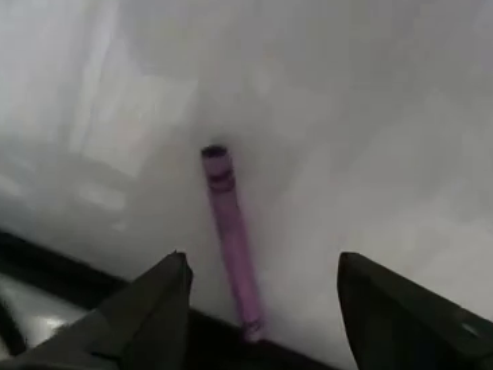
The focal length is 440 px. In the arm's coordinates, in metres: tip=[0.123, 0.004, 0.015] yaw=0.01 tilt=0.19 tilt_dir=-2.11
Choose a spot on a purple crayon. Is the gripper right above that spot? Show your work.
Purple crayon: at (231, 238)
Where the gripper would land: (266, 224)
Offset right in the picture: about -0.010 m
Offset up in the picture: about -0.005 m
Picture right, in the arm's axes = (cos(yaw), sin(yaw)) = (cos(0.01), sin(0.01)) = (1.000, 0.010)
Picture up, in the arm's axes = (-sin(yaw), cos(yaw)) = (-0.010, 1.000)
Move = offset right * picture right + offset up * picture up = -0.010 * (1.000, 0.010) + (-0.005) * (-0.010, 1.000) = (-0.010, -0.005) m
Goal = tip + move = (0.123, 0.004) + (-0.010, -0.005) = (0.113, -0.001) m
Distance to move = sqrt((-0.010)^2 + (-0.005)^2) = 0.011 m
Lined up (within 0.02 m)? 0.011 < 0.02, so yes
